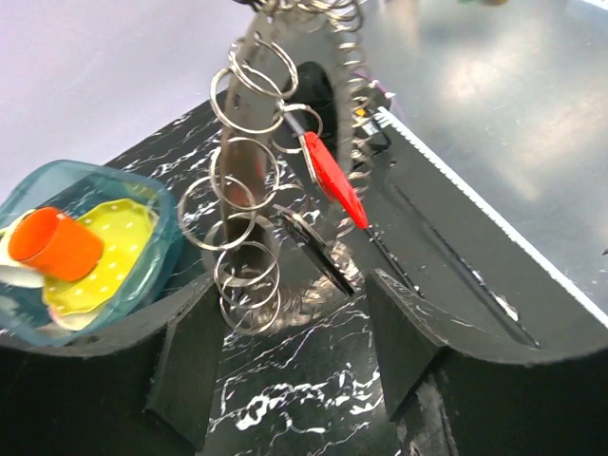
breadth of the orange cup @ <49, 241> ... 116 millimetres
distance the orange cup @ <49, 241> to the translucent teal tray @ <74, 187> ... 258 millimetres
depth order the translucent teal tray @ <74, 187> vs the orange cup @ <49, 241> - farther ... the translucent teal tray
